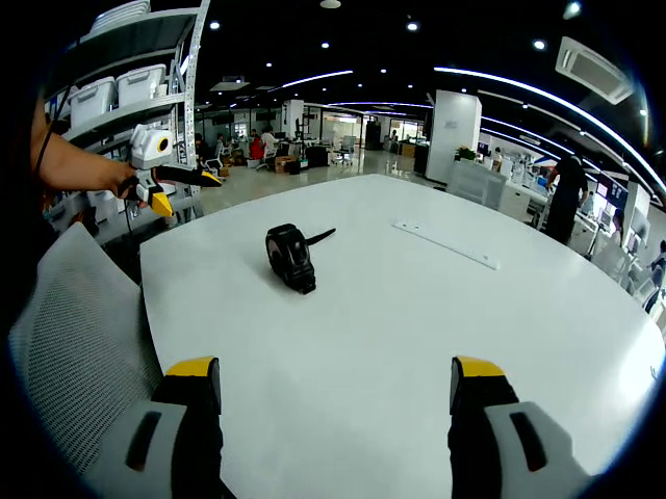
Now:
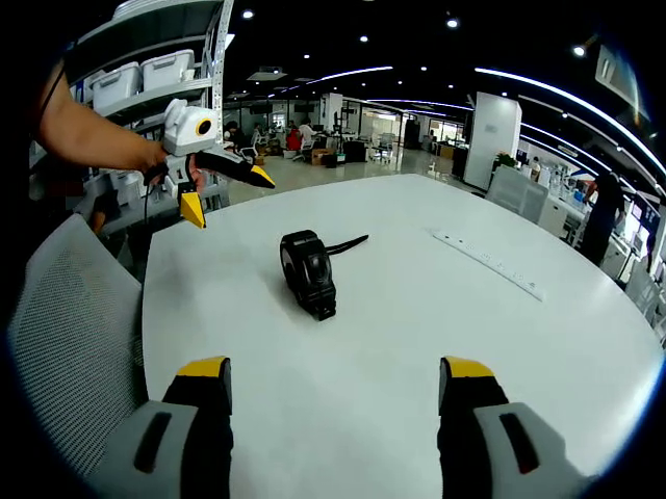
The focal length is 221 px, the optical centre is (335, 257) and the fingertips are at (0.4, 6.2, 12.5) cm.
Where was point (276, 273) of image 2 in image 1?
[262, 263]
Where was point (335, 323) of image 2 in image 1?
[316, 295]
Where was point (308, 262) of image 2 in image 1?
[291, 246]
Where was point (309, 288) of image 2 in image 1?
[293, 268]
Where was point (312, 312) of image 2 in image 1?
[297, 288]
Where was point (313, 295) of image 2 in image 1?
[297, 273]
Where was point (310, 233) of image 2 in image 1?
[290, 225]
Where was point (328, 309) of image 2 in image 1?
[310, 283]
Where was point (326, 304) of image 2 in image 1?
[307, 280]
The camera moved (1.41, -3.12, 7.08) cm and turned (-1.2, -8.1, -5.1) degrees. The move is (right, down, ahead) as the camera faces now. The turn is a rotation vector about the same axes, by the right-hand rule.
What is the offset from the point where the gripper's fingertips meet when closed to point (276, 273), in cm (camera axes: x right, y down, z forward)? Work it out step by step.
Match in image 1: (262, 263)
Lens distortion: small
Corrected for the turn = (262, 263) rotated by (1.2, 8.1, 5.1) degrees = (295, 253)
Shift in y = 253 - 273 = -20 px
Pixels from centre = 253 - 257 = -4 px
Depth = (focal length × move down - pixels from centre × move ahead) / shift = (221 × (-3.12) - (-4) × 7.08) / (-20) = (-689.52 - (-28.32)) / (-20) = -661.2 / (-20) = 33.1 cm
Right of the camera ≈ -9.2 cm
Down from the camera ≈ 2.5 cm
From the fingertips = (right, down, depth) - fingertips = (-9.2, 2.5, 33.1) - (0.4, 6.2, 12.5) = (-9.6, -3.7, 20.6) cm
Between the fingers? no
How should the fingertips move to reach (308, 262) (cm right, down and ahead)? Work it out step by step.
Match in image 1: (291, 246)
Lens distortion: small
Corrected for the turn = (291, 246) rotated by (1.2, 8.1, 5.1) degrees = (324, 239)
Shift in y = 239 - 262 = -23 px
Pixels from centre = 239 - 257 = -18 px
Depth = (focal length × move down - pixels from centre × move ahead) / shift = (221 × (-3.12) - (-18) × 7.08) / (-23) = (-689.52 - (-127.44)) / (-23) = -562.08 / (-23) = 24.4 cm
Right of the camera = (x - centre x) × depth / focal length = (308 - 335) × 24.4 / 221 = -3.0 cm
Down from the camera = (y - centre y) × depth / focal length = (262 - 257) × 24.4 / 221 = 0.6 cm
From the fingertips = (right, down, depth) - fingertips = (-3.0, 0.6, 24.4) - (0.4, 6.2, 12.5) = (-3.4, -5.6, 11.9) cm
Between the fingers? no
